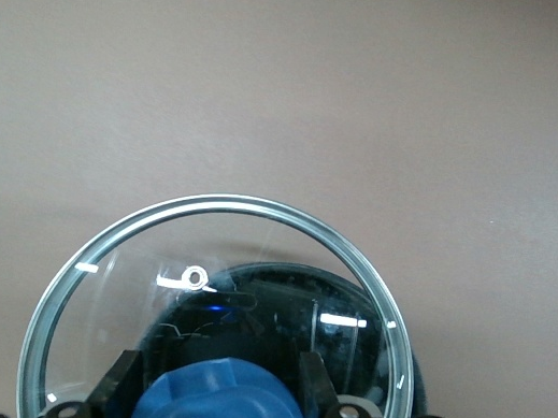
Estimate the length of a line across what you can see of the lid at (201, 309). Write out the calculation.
Physical span: about 16.0 cm
Edges: (36, 308), (397, 311)
Span in pixels = sqrt((397 - 36)^2 + (311 - 308)^2) = 361 px
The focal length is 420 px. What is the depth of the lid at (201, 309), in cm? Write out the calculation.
Depth = focal length * physical span / span in pixels = 420 * 16.0 / 361 = 18.6 cm
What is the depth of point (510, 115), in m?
0.326
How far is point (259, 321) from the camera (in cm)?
18.5
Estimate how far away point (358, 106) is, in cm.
32.1
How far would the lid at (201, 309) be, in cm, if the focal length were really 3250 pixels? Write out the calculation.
Depth = focal length * physical span / span in pixels = 3250 * 16.0 / 361 = 144.0 cm
